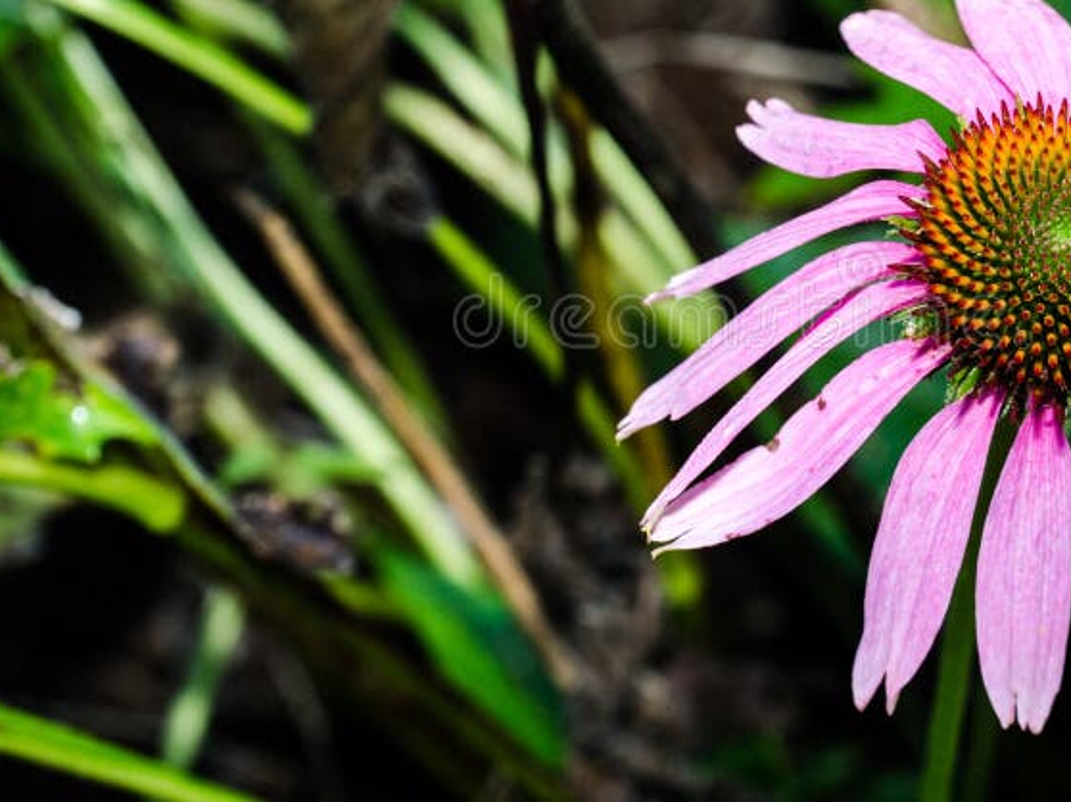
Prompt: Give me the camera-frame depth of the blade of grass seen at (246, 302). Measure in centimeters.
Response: 31

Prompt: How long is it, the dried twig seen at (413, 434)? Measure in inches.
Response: 3

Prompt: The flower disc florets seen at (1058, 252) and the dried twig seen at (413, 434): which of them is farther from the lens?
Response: dried twig

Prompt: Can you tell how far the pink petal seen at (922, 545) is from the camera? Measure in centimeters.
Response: 20

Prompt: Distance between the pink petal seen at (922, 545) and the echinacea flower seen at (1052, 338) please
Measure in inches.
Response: 1

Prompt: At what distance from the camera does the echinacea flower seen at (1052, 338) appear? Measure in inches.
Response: 8

